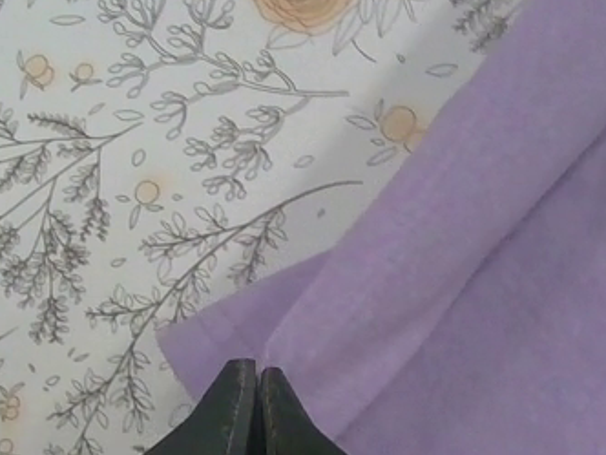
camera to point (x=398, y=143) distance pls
~25.6 cm

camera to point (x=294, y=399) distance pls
~11.9 cm

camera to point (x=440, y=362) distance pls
~20.2 cm

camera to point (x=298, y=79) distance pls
~26.4 cm

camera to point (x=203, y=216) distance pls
~25.9 cm

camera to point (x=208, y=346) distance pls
~24.5 cm

